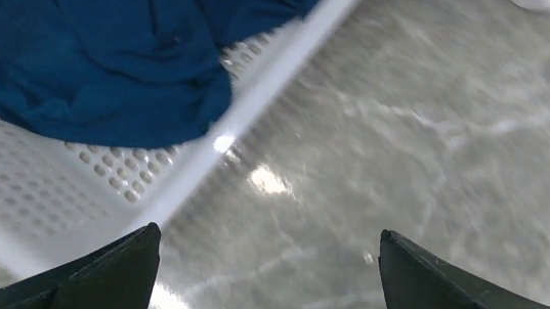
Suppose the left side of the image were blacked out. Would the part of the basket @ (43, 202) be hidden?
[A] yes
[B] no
A
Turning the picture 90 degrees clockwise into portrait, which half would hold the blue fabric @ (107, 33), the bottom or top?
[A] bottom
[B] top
B
